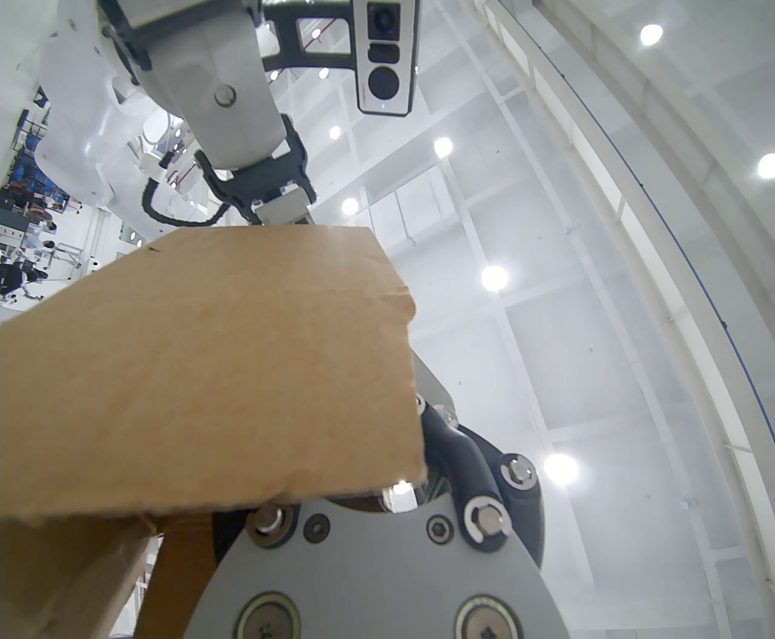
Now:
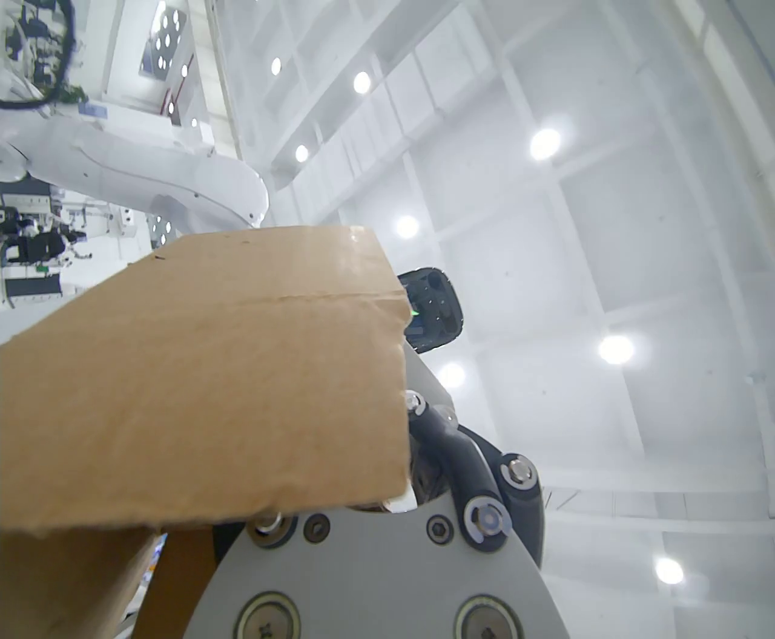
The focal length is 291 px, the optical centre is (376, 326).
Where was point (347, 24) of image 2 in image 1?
[346, 162]
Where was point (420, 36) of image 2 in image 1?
[402, 183]
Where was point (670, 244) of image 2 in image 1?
[600, 371]
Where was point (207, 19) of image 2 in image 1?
hidden
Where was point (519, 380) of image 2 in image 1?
hidden
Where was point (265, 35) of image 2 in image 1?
hidden
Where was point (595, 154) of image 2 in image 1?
[534, 291]
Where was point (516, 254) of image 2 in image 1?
[469, 365]
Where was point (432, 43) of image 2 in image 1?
[411, 190]
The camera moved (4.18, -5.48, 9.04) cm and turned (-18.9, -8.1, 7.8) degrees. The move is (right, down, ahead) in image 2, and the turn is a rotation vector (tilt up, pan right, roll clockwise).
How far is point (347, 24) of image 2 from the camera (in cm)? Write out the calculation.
In image 1: (346, 162)
Lens distortion: too large to triangulate
Depth ≈ 465.3 cm
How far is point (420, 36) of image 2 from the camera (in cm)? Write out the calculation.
In image 1: (402, 183)
Lens distortion: too large to triangulate
Depth ≈ 432.0 cm
